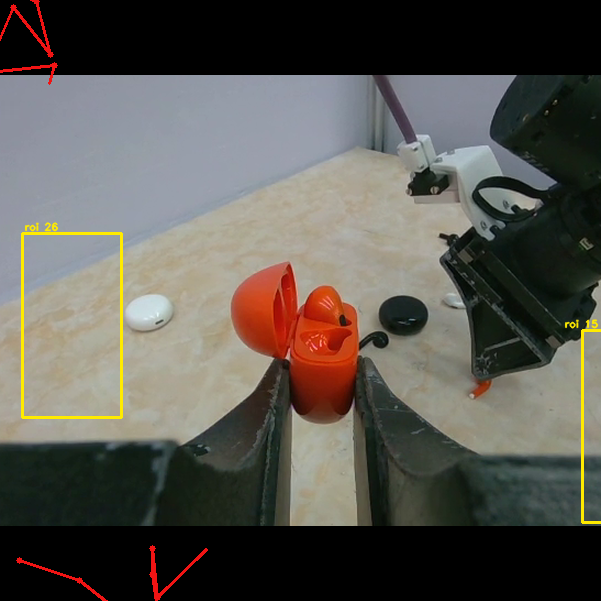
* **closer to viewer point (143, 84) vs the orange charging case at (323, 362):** orange charging case at (323, 362)
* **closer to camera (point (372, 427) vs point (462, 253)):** point (372, 427)
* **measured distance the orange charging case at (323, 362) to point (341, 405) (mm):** 16
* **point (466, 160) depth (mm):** 283
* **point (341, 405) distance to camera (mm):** 124
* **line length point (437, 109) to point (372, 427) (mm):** 830
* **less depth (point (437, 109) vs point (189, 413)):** point (189, 413)
